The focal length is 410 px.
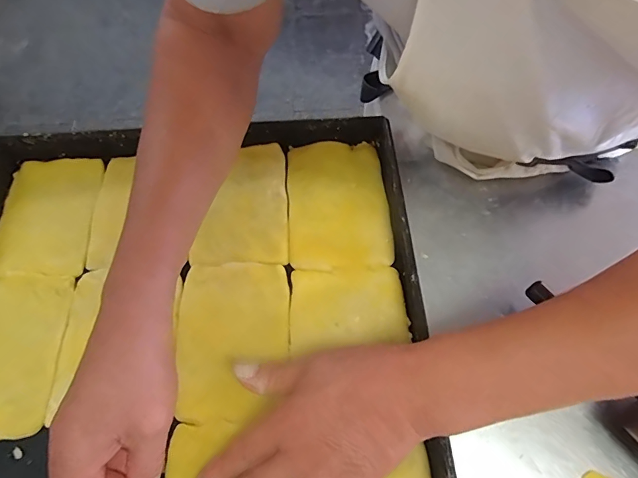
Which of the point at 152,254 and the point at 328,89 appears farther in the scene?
the point at 328,89

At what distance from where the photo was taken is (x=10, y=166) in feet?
1.38

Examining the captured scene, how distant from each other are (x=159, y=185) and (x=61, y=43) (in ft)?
6.38

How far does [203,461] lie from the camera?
11.97 inches

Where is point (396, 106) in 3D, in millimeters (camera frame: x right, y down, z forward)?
(86, -147, 456)

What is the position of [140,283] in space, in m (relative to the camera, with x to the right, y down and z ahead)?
(-0.114, 0.028, 0.255)

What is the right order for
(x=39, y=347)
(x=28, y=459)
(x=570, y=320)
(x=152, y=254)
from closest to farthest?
(x=570, y=320)
(x=152, y=254)
(x=28, y=459)
(x=39, y=347)

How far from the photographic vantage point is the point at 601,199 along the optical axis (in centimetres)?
41.3

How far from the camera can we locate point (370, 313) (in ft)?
1.17

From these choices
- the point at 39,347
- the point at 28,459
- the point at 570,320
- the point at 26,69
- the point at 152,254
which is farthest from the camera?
the point at 26,69

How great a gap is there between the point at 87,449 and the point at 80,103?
5.856 feet

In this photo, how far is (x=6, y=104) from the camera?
158.7cm

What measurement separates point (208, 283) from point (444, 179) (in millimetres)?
263

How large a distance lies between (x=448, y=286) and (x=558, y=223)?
134 millimetres

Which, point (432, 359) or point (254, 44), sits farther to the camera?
point (254, 44)

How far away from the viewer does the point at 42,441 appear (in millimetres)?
311

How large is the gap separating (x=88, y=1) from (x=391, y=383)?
234.5cm

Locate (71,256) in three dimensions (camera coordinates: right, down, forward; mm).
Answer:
(-235, 17, 378)

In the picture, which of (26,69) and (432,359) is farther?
(26,69)

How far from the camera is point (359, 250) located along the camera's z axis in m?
0.39

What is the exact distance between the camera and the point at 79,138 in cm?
41.9

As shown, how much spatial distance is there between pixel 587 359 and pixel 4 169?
1.740 feet

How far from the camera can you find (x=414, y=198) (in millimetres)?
422
